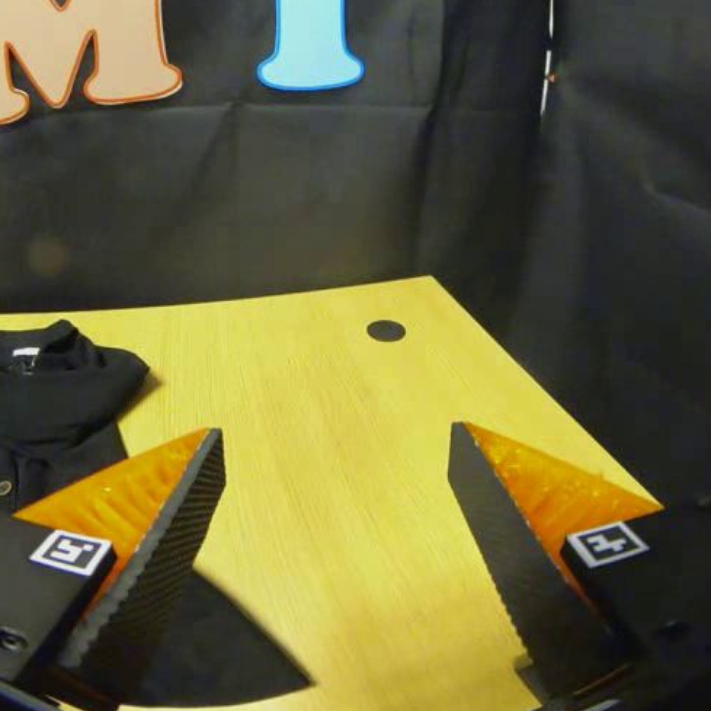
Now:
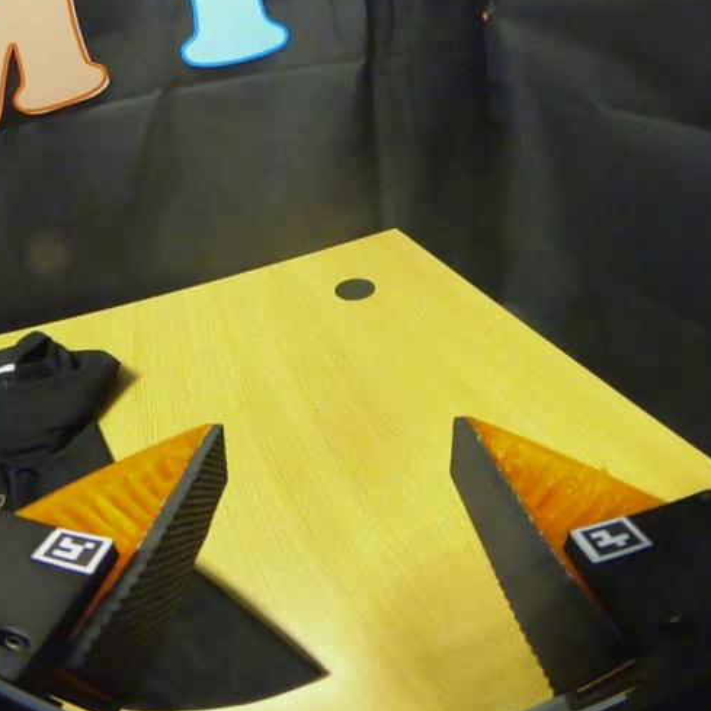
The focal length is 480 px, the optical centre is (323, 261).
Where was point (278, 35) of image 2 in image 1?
[353, 69]
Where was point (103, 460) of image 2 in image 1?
[114, 460]
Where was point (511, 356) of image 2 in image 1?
[523, 416]
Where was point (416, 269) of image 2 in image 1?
[446, 320]
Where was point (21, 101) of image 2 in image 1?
[91, 88]
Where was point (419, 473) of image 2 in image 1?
[424, 514]
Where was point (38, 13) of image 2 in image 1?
[124, 5]
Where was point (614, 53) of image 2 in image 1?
[669, 135]
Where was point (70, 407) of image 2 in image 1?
[92, 405]
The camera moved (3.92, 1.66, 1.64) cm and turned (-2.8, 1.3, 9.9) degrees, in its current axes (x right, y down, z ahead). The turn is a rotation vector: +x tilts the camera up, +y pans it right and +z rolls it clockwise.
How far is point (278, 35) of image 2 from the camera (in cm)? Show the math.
Match in image 1: (353, 69)
Lens distortion: too large to triangulate
Depth ≈ 63.0 cm
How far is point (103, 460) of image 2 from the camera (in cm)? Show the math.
Match in image 1: (114, 460)
Lens distortion: too large to triangulate
Depth ≈ 36.5 cm
